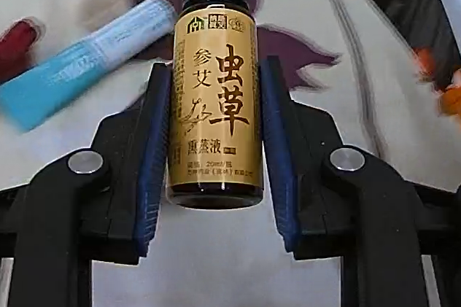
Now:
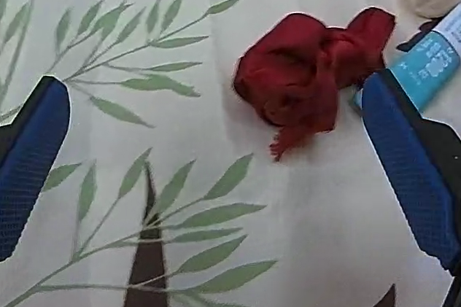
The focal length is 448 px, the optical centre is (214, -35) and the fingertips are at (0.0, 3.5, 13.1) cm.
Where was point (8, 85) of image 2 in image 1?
out of view
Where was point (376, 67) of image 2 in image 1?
[18, 68]
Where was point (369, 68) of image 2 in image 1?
[7, 69]
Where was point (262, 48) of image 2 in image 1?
out of view
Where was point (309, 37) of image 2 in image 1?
out of view
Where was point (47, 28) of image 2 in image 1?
out of view
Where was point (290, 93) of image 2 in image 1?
out of view
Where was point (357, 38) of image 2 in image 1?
out of view
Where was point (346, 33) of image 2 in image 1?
out of view
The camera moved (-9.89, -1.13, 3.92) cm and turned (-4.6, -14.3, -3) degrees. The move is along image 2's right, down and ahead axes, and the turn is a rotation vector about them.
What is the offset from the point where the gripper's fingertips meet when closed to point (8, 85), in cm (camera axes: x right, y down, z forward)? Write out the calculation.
Match in image 1: out of view, so can't triangulate
Depth ≈ 15.0 cm
Right of the camera ≈ -7.7 cm
Down from the camera ≈ 4.5 cm
Offset = (right, down, depth) − fingertips = (-7.7, 4.5, 15.0) − (0.0, 3.5, 13.1) = (-7.7, 1.0, 1.9) cm
Between the fingers? no
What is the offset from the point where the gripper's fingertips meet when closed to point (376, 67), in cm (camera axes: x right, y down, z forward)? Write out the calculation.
Match in image 1: (18, 68)
Lens distortion: too large to triangulate
Depth ≈ 15.2 cm
Right of the camera ≈ 5.9 cm
Down from the camera ≈ 3.7 cm
Offset = (right, down, depth) − fingertips = (5.9, 3.7, 15.2) − (0.0, 3.5, 13.1) = (5.9, 0.2, 2.1) cm
Between the fingers? no
